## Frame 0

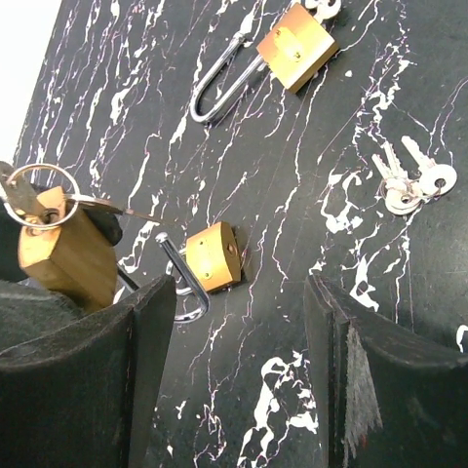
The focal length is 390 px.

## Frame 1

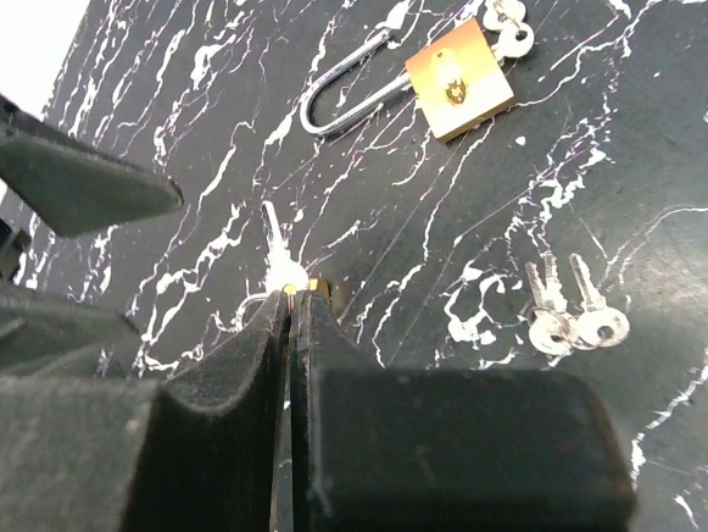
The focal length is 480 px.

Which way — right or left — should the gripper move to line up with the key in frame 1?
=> right
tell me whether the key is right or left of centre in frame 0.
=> right
